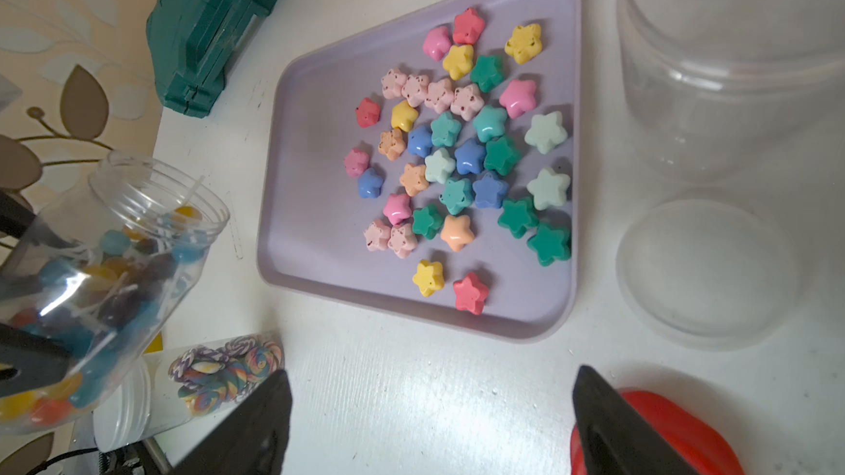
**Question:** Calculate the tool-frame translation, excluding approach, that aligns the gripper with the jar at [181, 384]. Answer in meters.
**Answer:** left 0.184 m and down 0.136 m

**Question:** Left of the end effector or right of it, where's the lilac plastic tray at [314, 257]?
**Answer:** left

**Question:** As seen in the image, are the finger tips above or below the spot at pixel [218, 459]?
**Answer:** above

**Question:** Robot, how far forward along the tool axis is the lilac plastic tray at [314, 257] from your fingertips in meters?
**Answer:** 0.185 m

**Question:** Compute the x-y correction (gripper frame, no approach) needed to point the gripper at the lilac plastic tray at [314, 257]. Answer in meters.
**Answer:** left 0.103 m and down 0.088 m

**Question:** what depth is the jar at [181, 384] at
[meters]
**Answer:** 0.245 m

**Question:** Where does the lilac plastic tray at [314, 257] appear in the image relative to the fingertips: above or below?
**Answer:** above

